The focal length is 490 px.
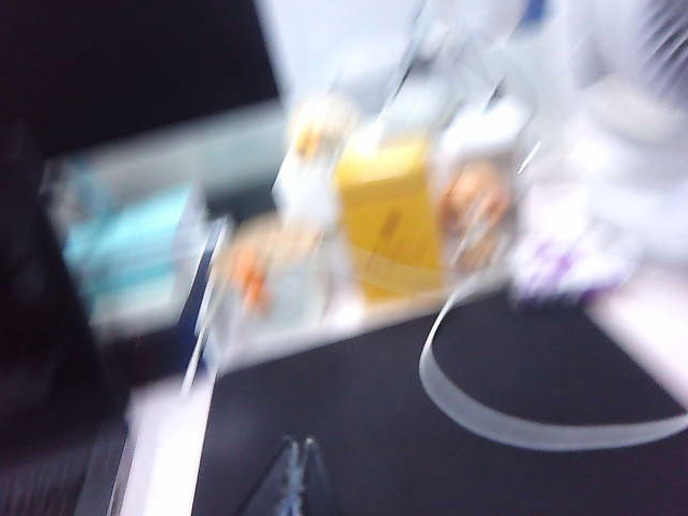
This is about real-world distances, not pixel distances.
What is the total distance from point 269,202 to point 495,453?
1.559 ft

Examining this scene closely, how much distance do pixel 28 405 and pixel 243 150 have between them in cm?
39.3

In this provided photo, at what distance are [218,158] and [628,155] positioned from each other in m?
0.47

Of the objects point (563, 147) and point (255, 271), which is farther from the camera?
point (563, 147)

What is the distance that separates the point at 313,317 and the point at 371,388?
10.8 centimetres

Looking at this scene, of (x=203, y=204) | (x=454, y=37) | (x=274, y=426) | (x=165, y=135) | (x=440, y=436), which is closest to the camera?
(x=440, y=436)

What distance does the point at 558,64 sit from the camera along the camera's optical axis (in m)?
0.44

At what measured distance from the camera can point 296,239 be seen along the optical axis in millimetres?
461

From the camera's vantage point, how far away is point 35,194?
13.48 inches

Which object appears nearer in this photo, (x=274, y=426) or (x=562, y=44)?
(x=274, y=426)

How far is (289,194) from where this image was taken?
484 mm

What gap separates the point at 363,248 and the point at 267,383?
0.14 metres

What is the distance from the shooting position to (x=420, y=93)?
617 millimetres

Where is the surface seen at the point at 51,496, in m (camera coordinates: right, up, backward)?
(-0.203, -0.165, -0.342)

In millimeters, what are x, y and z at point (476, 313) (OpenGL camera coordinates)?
(116, -49, -428)

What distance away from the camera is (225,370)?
0.44 meters

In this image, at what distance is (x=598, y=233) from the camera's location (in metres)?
0.45

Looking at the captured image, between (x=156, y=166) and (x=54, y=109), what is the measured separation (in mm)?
223

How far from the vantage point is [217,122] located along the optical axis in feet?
1.49

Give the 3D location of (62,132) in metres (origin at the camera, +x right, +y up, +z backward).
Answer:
(-0.247, 0.111, -0.436)

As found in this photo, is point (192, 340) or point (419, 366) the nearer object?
point (419, 366)

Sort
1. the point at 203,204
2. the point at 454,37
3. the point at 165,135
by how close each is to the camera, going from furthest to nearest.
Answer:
the point at 203,204 > the point at 454,37 > the point at 165,135

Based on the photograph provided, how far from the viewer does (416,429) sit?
33.4cm
